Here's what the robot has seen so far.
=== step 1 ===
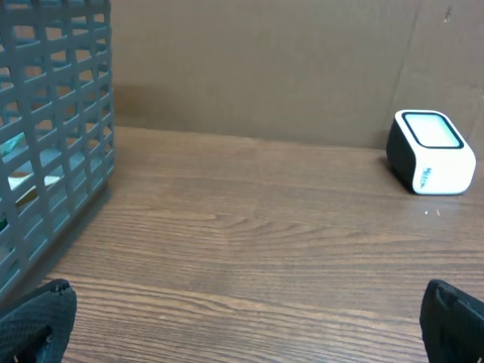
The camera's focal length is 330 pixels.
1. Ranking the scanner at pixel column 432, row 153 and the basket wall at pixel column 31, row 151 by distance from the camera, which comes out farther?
scanner
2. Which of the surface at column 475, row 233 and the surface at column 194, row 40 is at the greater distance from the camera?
surface at column 194, row 40
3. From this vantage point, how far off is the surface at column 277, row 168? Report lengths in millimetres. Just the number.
525
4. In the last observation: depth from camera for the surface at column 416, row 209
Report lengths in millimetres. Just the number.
439
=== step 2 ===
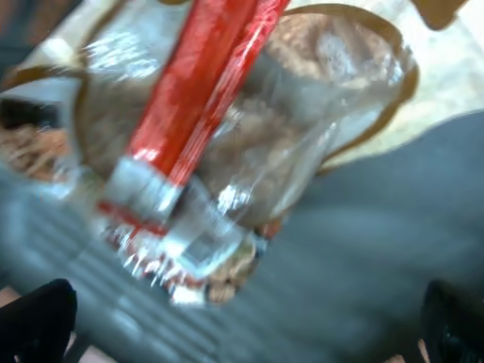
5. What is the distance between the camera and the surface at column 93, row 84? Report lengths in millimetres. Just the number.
160
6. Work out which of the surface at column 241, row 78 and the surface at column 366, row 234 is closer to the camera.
surface at column 241, row 78
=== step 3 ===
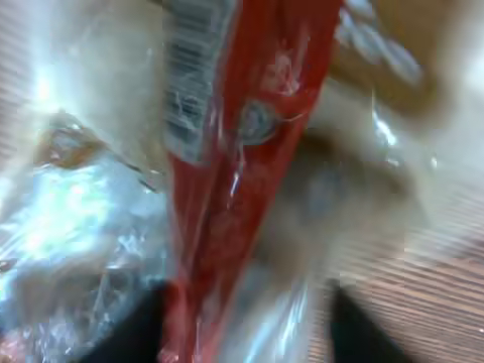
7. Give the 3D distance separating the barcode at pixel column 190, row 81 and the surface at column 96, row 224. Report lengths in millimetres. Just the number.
64
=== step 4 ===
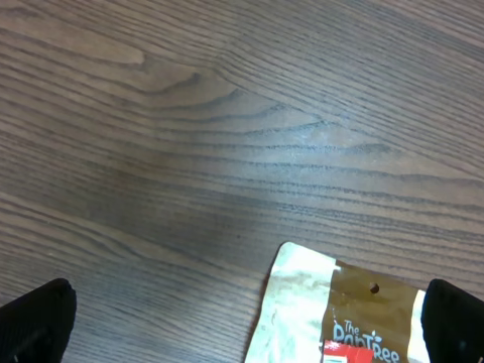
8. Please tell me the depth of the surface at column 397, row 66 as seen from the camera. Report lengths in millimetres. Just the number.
237
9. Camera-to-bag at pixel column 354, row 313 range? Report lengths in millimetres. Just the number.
235
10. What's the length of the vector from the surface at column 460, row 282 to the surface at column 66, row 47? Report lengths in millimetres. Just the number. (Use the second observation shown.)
233
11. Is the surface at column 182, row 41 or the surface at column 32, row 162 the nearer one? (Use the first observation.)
surface at column 32, row 162
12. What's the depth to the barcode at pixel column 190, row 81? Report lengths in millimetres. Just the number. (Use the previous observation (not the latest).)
105
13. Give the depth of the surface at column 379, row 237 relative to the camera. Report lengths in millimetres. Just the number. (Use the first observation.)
385
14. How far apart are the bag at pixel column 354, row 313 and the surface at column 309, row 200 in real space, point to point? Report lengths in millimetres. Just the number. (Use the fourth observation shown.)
88
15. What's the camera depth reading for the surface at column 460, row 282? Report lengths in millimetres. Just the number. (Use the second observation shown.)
176
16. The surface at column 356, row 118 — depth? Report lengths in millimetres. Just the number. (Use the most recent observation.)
238
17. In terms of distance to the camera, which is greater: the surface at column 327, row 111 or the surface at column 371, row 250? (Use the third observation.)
surface at column 371, row 250
